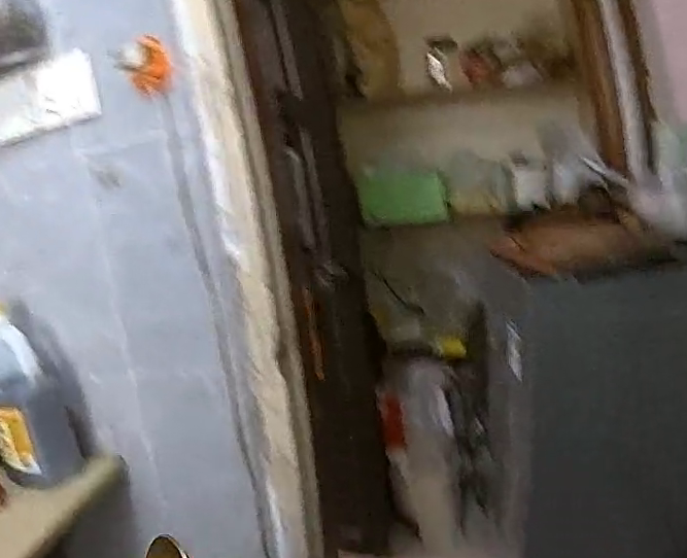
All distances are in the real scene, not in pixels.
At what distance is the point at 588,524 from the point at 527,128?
49.56 inches

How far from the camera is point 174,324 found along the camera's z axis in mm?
765

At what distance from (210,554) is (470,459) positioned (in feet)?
3.562

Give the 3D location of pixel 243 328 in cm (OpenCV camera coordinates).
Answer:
(-12.1, 6.1, 76.5)

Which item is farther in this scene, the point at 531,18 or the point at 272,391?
the point at 531,18

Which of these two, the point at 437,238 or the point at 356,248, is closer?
the point at 356,248

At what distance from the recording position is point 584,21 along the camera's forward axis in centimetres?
169.5

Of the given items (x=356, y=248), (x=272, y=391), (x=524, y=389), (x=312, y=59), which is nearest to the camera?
(x=272, y=391)

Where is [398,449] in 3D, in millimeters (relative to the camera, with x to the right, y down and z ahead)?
(155, 448, 1666)

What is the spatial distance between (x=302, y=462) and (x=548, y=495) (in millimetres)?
555

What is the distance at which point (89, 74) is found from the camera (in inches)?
27.77

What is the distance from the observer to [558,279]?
1.038 meters

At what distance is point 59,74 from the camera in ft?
2.324

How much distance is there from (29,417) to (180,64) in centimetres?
47.6

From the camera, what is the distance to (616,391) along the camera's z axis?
1.051 m

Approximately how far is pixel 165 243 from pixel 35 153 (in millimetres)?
215

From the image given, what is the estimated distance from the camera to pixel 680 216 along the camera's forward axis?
1113 mm

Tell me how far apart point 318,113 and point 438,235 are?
638 millimetres

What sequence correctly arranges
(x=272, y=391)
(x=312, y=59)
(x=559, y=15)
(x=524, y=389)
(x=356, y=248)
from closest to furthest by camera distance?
(x=272, y=391) → (x=524, y=389) → (x=312, y=59) → (x=356, y=248) → (x=559, y=15)

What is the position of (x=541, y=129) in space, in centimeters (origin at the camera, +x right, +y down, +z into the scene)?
(64.6, -49.6, 194.1)

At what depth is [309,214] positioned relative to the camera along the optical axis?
5.036 ft

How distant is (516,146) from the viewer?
1.962 meters

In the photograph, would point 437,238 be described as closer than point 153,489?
No
